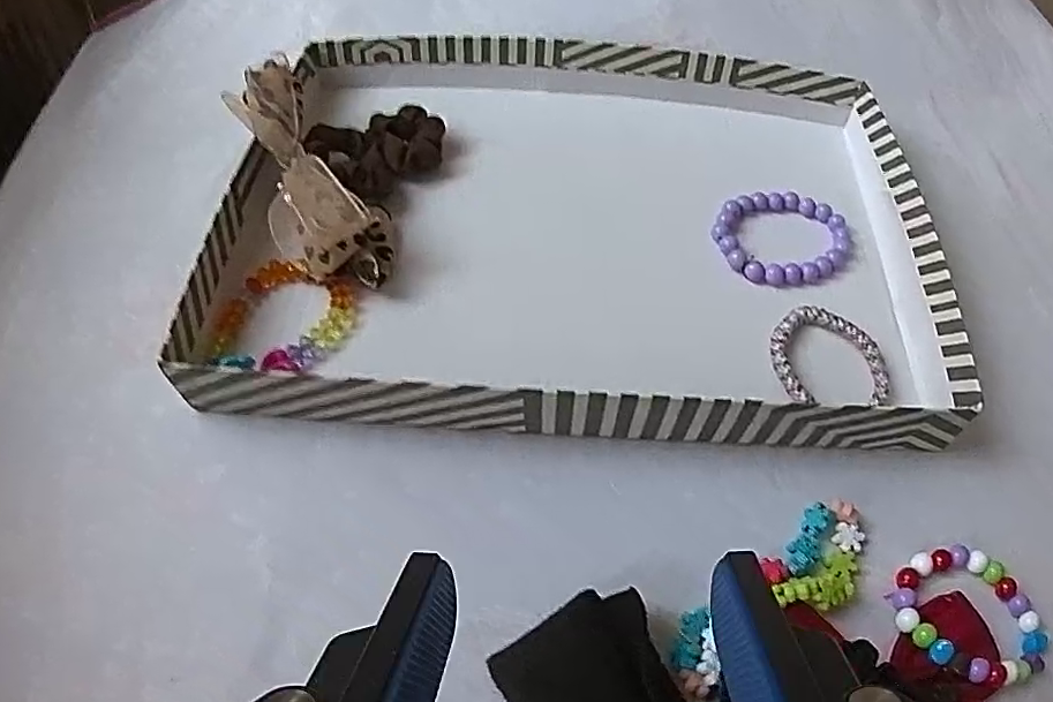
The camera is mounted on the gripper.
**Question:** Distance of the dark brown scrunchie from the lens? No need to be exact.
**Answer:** 325 millimeters

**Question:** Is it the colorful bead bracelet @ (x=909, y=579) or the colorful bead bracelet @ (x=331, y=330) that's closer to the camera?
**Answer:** the colorful bead bracelet @ (x=909, y=579)

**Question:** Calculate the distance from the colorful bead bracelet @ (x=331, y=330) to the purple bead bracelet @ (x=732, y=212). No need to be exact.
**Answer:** 197 millimeters

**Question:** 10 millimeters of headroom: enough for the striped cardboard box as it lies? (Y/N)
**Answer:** N

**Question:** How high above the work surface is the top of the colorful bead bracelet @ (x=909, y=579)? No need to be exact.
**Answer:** 20 millimeters

